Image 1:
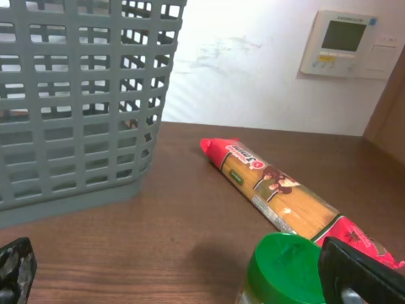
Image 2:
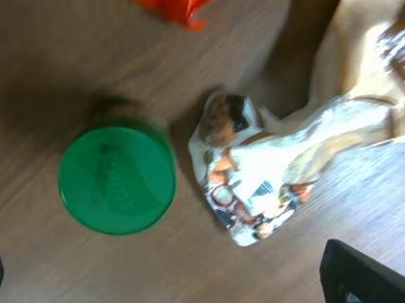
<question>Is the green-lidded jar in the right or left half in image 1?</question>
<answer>Right</answer>
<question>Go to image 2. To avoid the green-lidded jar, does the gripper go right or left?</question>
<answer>Right</answer>
